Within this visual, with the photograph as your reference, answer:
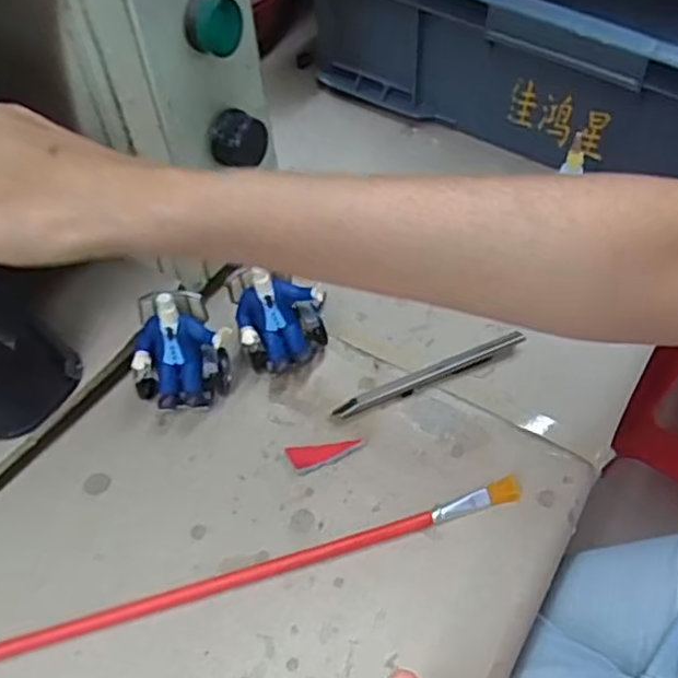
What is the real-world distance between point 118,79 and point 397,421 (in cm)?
22.0

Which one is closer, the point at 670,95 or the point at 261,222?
the point at 261,222

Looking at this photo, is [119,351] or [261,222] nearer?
[261,222]

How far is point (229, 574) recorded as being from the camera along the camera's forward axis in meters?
0.356

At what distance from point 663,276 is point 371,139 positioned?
36.2 centimetres

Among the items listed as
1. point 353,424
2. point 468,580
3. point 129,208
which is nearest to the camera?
point 129,208

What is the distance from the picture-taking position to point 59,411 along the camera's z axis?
1.332ft

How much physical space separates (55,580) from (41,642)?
30 mm

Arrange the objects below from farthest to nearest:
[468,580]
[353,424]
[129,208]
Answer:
[353,424]
[468,580]
[129,208]

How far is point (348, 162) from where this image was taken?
1.967ft

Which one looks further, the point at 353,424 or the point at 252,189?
the point at 353,424

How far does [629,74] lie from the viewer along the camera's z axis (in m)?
0.436

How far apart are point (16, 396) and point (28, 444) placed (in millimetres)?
33

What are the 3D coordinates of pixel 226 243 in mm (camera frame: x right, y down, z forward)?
(-40, -35, 277)

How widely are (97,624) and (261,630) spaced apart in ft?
0.251

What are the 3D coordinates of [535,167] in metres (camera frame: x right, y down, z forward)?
(0.156, -0.133, 0.554)

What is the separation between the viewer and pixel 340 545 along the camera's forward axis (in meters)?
0.361

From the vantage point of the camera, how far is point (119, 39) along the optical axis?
0.345 meters

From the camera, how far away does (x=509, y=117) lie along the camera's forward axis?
1.763ft

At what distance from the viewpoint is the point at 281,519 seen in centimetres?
37.5

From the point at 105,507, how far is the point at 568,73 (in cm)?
38.7

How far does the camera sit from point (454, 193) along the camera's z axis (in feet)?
0.905

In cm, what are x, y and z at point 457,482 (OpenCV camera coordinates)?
(6.6, 7.9, 38.2)
